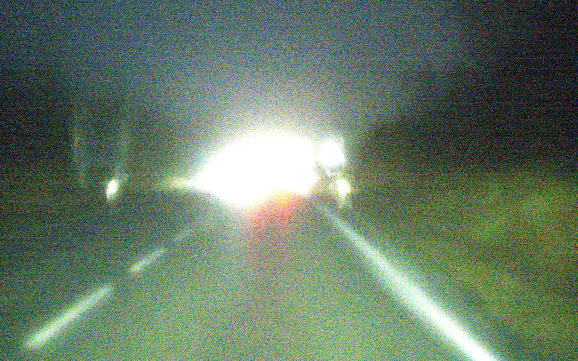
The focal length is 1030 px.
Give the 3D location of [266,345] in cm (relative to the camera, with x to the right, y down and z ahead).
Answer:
(-18, 142, 878)

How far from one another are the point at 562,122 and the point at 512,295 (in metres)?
16.7

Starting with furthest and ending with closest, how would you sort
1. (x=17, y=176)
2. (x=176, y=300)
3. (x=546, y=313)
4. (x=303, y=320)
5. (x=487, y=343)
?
(x=17, y=176) > (x=176, y=300) > (x=546, y=313) > (x=303, y=320) > (x=487, y=343)

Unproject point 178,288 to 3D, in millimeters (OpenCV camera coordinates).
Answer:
(-1325, 1356, 12601)

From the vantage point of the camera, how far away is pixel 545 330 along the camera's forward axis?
33.0 feet

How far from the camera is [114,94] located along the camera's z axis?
170 feet

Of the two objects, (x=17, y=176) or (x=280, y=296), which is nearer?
(x=280, y=296)

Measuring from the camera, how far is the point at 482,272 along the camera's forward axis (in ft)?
49.6

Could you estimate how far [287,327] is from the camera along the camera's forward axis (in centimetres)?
975

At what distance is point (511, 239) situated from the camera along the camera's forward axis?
75.0 feet

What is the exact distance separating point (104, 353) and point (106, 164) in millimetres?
44240

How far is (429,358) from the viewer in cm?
823

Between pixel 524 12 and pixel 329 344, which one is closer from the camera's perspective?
pixel 329 344

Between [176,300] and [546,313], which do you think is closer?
[546,313]

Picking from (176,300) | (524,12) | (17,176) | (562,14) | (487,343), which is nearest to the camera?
(487,343)

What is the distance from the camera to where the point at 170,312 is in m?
10.7

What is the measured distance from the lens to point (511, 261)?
18.2 meters

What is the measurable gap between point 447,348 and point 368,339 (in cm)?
71

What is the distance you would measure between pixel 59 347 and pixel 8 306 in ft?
8.09

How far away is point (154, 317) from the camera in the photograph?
33.2 ft

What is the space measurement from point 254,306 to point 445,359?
3320 mm

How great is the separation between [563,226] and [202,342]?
47.2 feet

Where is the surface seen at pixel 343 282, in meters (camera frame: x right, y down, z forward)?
(0.73, 1.34, 13.18)
